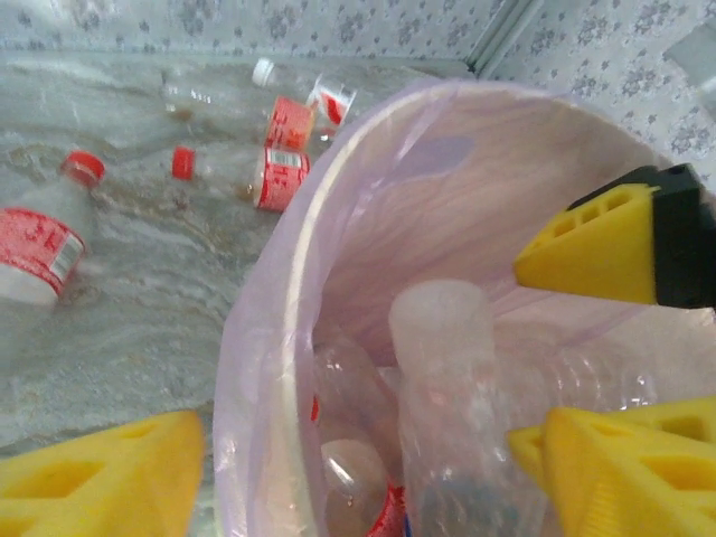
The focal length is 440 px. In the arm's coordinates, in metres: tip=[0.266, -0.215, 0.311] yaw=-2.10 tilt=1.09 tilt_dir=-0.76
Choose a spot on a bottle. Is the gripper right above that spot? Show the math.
Bottle: pixel (264, 176)
Where the gripper would land: (210, 525)
Gap right in the picture ≈ -0.012 m (as if seen from straight overhead; perspective puts the point's pixel right of the landing spot)
Gap up in the picture ≈ 0.288 m
Picture right, in the arm's axes = (cos(yaw), sin(yaw)) = (cos(-2.10), sin(-2.10)) = (-0.505, -0.863)
Picture up, in the arm's axes = (-sin(yaw), cos(yaw)) = (0.863, -0.505)
Move = gap right × picture right + gap up × picture up = -0.012 × (-0.505, -0.863) + 0.288 × (0.863, -0.505) = (0.255, -0.135) m
New position = tip + move = (0.266, -0.215) + (0.255, -0.135) = (0.521, -0.350) m
Distance to move = √(0.255² + (-0.135)²) = 0.289 m
Lined up (within 0.02 m)? 0.289 ≥ 0.02, so no
